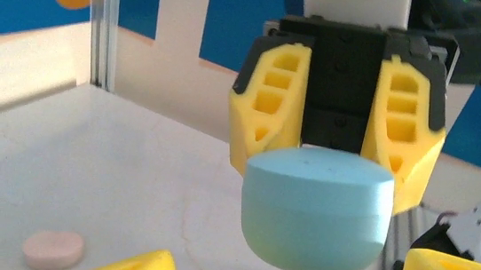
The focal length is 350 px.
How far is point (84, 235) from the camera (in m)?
0.451
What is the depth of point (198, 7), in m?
0.721
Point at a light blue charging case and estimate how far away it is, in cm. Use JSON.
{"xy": [318, 204], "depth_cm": 8.0}
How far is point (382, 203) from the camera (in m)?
0.085
